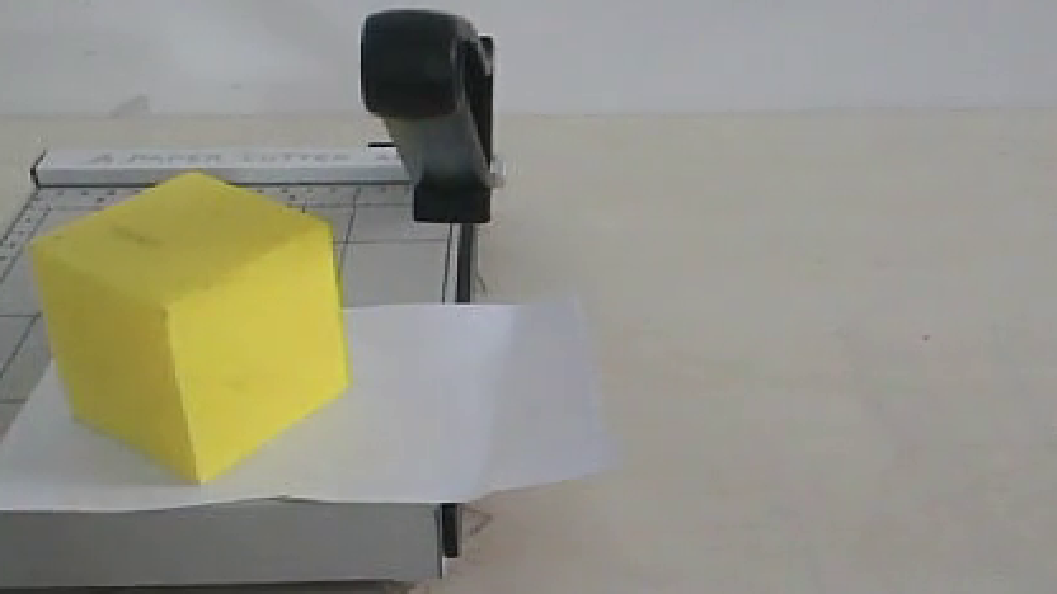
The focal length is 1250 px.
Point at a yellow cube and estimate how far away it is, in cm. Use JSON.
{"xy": [189, 298], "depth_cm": 33.7}
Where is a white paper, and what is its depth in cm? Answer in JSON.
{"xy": [471, 399], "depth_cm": 39.9}
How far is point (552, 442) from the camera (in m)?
0.383
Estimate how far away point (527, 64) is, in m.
0.661
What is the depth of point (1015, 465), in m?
0.432
